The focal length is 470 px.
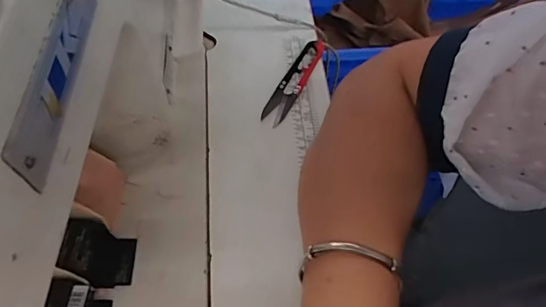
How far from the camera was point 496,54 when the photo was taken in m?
0.276

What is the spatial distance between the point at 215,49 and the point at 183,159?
0.444 feet

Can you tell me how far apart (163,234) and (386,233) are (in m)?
0.164

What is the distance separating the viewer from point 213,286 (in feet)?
1.078

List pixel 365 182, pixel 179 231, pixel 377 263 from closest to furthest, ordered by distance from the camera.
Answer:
pixel 377 263, pixel 365 182, pixel 179 231

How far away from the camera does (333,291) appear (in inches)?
10.47

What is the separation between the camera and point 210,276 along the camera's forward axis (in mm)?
332

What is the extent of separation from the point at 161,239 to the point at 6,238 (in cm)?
20.4

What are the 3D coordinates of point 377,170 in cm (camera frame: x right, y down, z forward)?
(6.9, 1.1, 30.8)

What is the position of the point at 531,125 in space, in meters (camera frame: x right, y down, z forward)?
(0.152, -0.017, 0.277)

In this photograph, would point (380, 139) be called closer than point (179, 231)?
Yes

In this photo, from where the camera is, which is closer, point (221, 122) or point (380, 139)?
point (380, 139)

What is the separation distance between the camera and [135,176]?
37.6 cm

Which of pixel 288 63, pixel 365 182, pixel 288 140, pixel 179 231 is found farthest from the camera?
pixel 288 63

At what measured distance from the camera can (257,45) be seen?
478mm

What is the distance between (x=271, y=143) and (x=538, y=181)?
0.199m

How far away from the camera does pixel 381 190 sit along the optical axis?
11.93 inches

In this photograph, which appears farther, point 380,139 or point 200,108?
point 200,108

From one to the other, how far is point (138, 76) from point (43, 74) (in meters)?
0.166

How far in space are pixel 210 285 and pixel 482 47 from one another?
236 mm

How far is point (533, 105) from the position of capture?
0.272m

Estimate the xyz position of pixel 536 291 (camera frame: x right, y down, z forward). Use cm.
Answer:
(27.4, 14.4, 48.8)

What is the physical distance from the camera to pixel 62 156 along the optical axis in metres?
0.181
